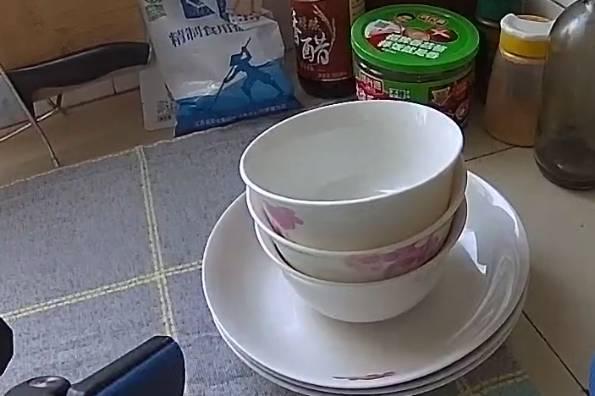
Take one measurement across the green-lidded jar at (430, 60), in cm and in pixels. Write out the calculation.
True size: about 9.9 cm
Edges: (351, 42), (474, 71)
Size in pixels = sqrt((474 - 351)^2 + (71 - 42)^2) = 126 px
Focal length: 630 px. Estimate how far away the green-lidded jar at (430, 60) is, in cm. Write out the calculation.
Distance from the camera = focal length * true size / size in pixels = 630 * 9.9 / 126 = 49.5 cm
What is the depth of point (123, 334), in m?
0.36
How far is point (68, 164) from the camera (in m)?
0.50
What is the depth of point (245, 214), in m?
0.39
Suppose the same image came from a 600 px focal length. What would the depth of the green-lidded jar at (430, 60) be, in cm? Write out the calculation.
Distance from the camera = focal length * true size / size in pixels = 600 * 9.9 / 126 = 47.1 cm
